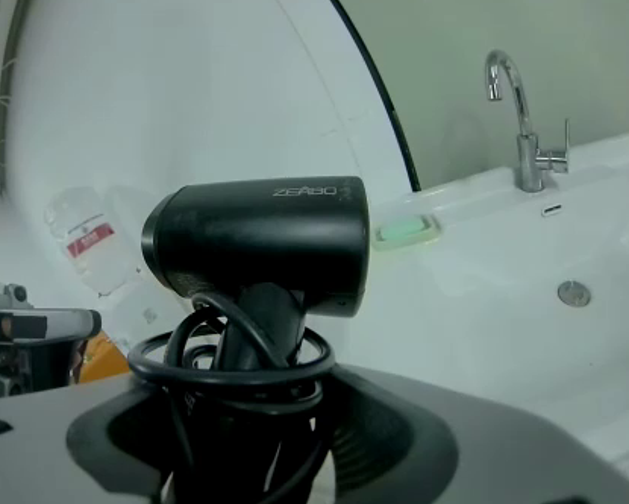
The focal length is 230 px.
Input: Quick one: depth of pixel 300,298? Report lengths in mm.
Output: About 112 millimetres.
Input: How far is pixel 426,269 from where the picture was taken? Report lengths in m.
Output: About 0.380 metres.
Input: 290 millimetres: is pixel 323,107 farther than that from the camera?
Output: Yep.
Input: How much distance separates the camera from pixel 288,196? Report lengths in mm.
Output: About 111 millimetres.
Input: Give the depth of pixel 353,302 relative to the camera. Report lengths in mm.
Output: About 117 millimetres.
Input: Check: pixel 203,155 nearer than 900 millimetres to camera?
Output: Yep.
